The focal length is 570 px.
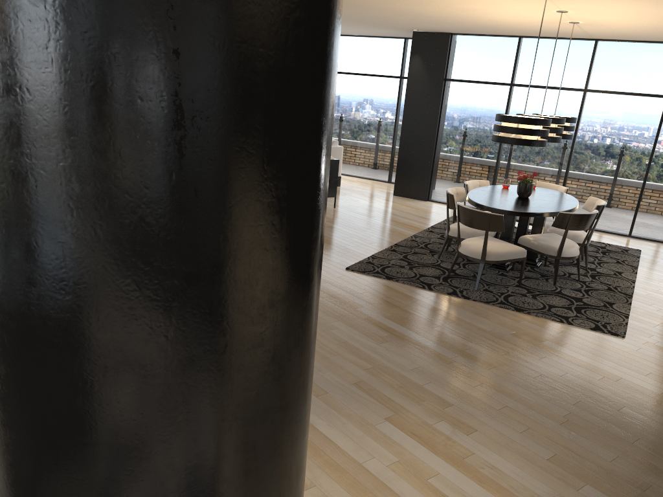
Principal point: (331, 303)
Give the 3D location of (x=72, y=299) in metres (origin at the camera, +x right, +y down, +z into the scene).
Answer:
(-0.47, -0.01, 1.04)

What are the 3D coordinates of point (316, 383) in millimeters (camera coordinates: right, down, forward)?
(-99, 524, 3733)

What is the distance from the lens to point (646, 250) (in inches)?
316

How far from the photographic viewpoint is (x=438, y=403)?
362 centimetres

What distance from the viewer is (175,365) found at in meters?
1.10

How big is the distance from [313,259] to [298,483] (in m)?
0.58

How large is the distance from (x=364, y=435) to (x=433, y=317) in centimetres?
200

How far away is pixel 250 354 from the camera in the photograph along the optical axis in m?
1.15

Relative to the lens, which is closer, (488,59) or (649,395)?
(649,395)

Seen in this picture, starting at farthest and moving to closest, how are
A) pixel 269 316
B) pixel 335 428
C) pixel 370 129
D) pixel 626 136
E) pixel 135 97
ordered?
pixel 370 129, pixel 626 136, pixel 335 428, pixel 269 316, pixel 135 97

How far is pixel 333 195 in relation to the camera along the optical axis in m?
8.87

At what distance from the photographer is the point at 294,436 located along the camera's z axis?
1.33 metres

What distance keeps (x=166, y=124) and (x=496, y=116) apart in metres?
5.34

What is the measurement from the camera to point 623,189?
341 inches

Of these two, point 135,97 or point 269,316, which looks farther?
point 269,316

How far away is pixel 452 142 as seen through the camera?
385 inches

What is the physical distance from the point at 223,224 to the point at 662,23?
7.15 meters

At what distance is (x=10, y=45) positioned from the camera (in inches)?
35.3

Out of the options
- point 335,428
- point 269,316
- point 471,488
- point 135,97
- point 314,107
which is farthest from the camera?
point 335,428

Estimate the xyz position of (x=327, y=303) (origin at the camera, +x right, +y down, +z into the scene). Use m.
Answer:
(-0.03, 0.01, 5.09)

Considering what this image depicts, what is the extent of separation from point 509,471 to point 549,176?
7242mm

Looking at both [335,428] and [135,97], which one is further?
[335,428]

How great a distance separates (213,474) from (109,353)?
35 cm
